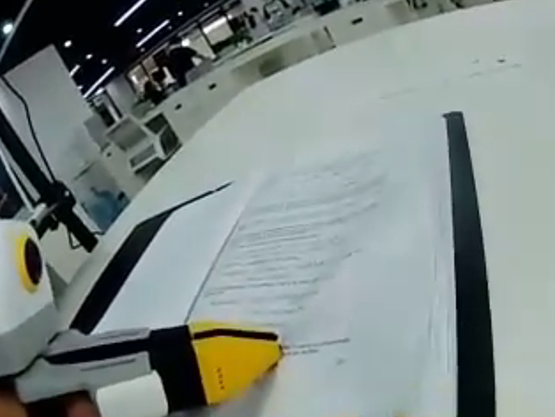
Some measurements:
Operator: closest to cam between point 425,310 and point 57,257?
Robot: point 425,310
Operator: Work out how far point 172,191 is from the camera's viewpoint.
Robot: 60.6 cm
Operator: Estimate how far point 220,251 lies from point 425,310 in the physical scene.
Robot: 19.6 cm
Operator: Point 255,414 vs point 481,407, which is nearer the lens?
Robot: point 481,407
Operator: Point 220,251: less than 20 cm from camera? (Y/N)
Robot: N
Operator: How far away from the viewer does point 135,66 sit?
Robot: 545.0 cm
